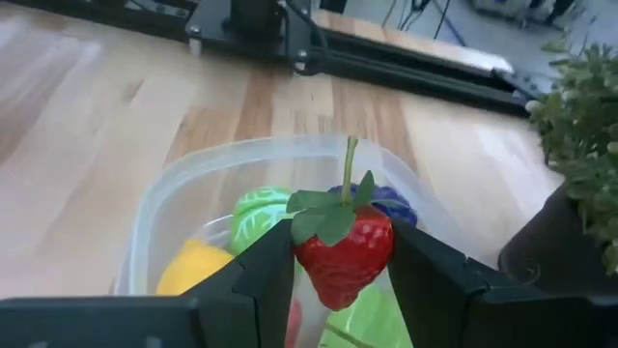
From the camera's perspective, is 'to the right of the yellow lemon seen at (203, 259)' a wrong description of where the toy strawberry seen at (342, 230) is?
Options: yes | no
no

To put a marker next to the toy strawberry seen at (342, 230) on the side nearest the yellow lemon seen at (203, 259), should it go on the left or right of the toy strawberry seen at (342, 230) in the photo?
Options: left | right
left

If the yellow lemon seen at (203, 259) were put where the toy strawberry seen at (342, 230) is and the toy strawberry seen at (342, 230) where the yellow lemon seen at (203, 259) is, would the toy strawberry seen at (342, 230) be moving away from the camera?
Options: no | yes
yes

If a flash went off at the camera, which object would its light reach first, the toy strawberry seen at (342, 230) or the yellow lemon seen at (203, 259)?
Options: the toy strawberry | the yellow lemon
the toy strawberry

